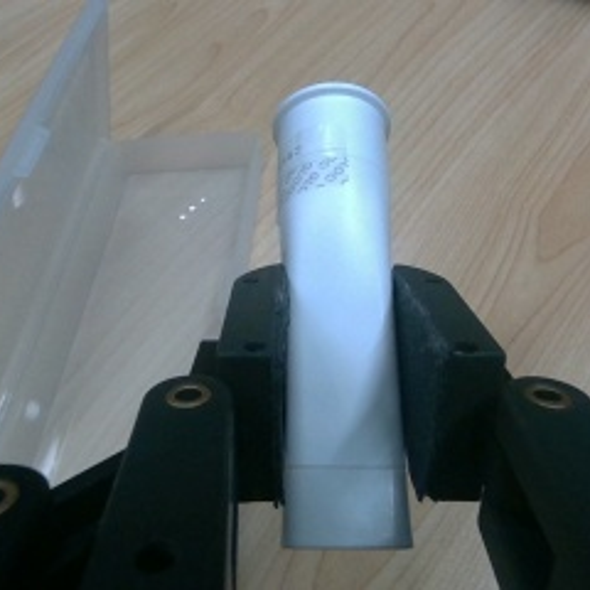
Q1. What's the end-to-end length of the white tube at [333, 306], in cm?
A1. about 7.6 centimetres

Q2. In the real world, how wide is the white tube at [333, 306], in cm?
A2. about 1.8 centimetres

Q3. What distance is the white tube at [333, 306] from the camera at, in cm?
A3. about 8.8 centimetres

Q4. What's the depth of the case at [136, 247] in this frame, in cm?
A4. about 23.8 centimetres

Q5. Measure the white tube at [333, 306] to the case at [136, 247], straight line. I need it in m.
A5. about 0.169 metres

